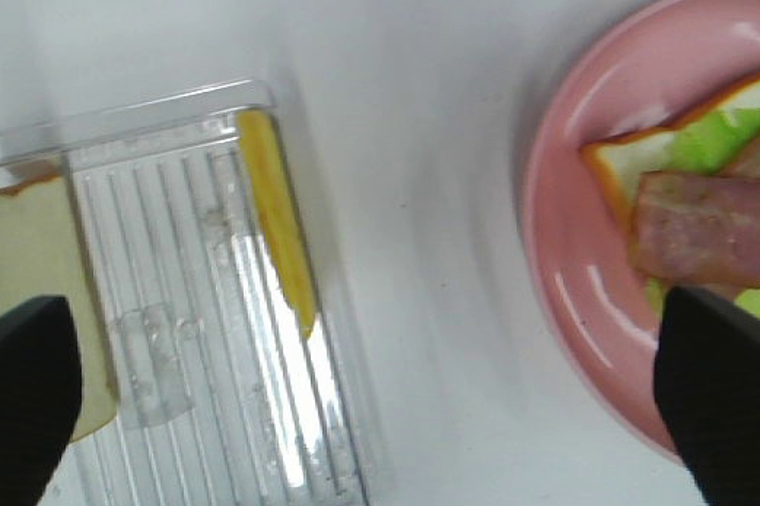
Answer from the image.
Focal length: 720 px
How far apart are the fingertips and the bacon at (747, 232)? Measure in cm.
22.6

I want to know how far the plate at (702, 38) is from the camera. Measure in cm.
32.0

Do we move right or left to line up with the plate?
right

